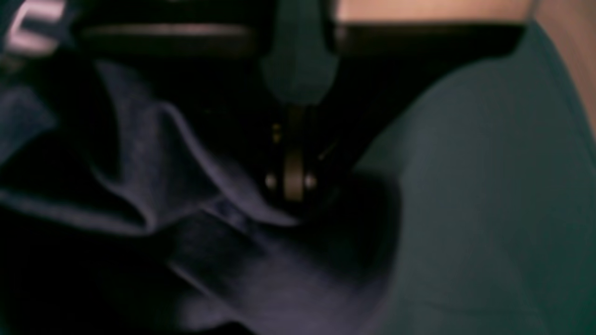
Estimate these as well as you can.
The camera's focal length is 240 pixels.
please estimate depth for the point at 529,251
It's roughly 8.1 inches from the lens.
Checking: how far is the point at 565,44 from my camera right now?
I'd say 10.1 inches.
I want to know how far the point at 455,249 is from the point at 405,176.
Roughly 2.6 inches in a straight line.
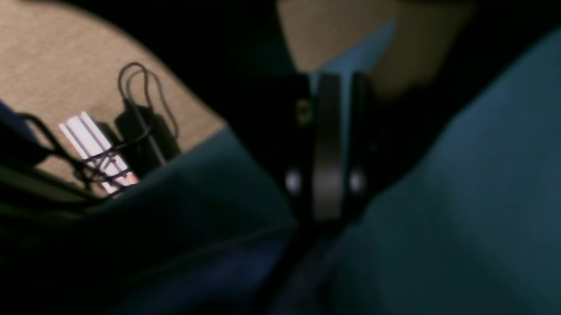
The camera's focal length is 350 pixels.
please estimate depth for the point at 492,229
It's roughly 6.0 inches from the lens.
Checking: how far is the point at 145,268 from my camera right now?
I'd say 5.4 inches.
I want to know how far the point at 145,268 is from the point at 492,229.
Roughly 5.7 inches in a straight line.
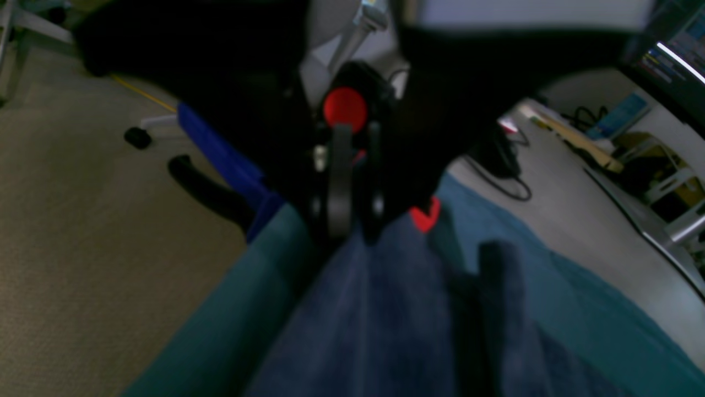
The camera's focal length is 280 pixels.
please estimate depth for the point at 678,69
It's roughly 22.4 inches from the lens.
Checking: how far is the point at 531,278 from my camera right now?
I'd say 7.4 inches.
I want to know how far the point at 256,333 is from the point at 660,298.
Roughly 17.8 inches in a straight line.
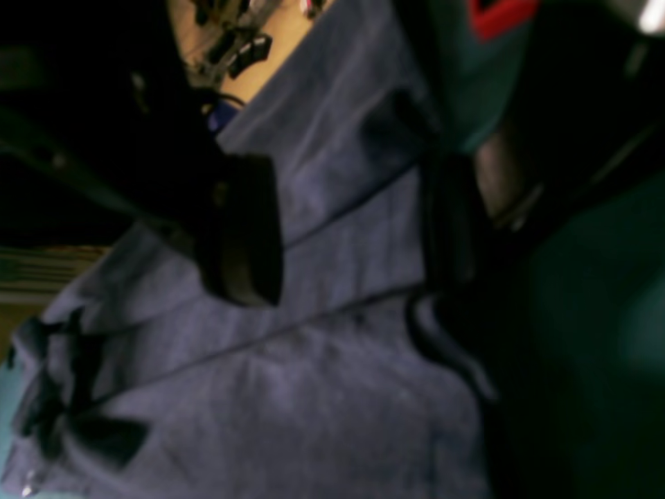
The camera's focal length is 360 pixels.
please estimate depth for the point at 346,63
It's roughly 6.0 inches from the lens.
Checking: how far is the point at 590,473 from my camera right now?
I'd say 2.9 inches.
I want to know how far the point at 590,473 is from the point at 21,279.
Roughly 47.3 inches in a straight line.
